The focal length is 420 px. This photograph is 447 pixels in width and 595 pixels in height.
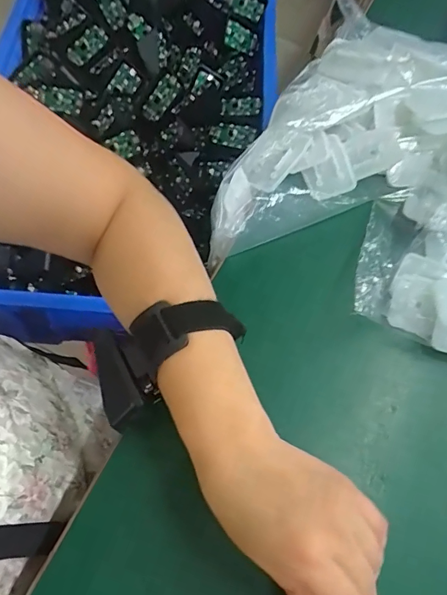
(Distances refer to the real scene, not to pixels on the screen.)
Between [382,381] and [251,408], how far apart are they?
130 mm

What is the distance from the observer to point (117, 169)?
0.286 meters

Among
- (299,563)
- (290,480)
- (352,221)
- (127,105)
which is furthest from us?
(127,105)

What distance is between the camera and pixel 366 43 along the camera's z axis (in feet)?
1.484

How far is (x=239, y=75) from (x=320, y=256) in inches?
15.35

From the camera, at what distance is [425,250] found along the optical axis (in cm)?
36.3

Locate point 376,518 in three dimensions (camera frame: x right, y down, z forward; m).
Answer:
(0.086, 0.124, 0.222)

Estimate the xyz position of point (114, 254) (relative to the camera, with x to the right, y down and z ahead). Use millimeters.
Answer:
(-72, -26, 285)

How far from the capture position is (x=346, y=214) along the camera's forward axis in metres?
0.395

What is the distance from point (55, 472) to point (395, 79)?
456mm

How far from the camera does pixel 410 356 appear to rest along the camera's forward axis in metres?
0.331

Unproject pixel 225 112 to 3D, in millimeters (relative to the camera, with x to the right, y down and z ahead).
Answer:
(3, -255, 632)

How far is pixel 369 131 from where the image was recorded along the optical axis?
417 millimetres

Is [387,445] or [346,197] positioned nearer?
[387,445]

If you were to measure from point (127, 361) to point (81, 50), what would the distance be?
53.4cm

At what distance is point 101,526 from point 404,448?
8.83 inches

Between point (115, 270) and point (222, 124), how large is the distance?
381mm

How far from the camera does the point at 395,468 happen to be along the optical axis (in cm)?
29.1

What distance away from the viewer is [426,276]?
347 mm

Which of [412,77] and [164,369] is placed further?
[412,77]

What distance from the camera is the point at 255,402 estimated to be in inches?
9.92

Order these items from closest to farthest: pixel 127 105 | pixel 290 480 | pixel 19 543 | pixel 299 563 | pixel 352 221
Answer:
pixel 299 563 → pixel 290 480 → pixel 19 543 → pixel 352 221 → pixel 127 105

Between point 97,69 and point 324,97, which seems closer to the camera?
point 324,97
